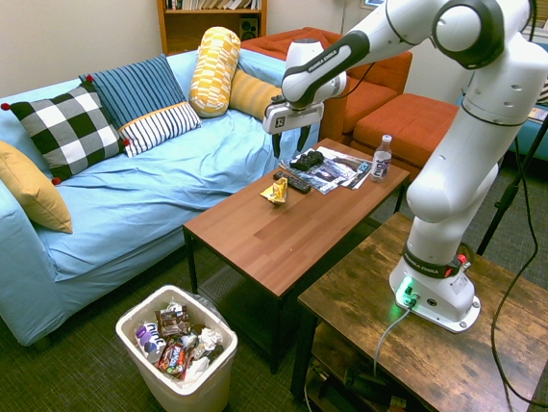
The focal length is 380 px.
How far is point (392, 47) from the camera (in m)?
0.757
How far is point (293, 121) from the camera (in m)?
1.095
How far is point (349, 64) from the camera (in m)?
0.790
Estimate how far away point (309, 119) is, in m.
1.127
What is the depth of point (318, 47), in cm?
95.5
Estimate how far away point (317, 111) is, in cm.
112.8
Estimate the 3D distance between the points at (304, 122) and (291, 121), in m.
0.051
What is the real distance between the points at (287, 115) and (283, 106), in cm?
3.0
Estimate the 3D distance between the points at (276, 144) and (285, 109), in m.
0.121
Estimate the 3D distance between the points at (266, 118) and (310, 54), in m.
0.204
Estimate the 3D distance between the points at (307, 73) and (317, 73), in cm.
2.8
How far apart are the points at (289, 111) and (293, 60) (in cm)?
14.4
